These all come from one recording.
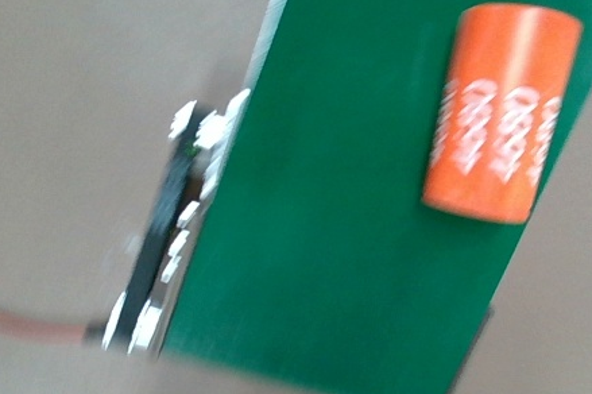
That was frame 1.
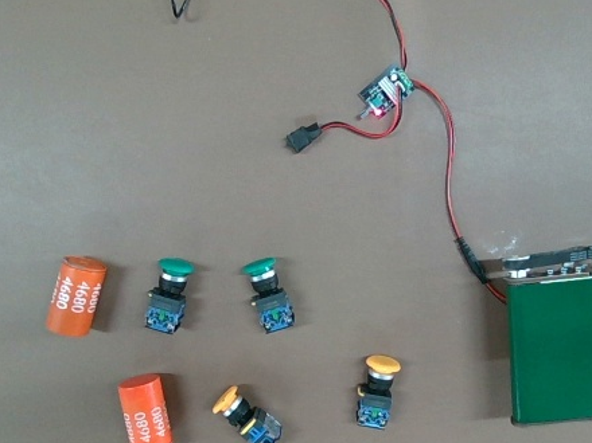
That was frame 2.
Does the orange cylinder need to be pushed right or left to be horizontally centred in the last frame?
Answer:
right
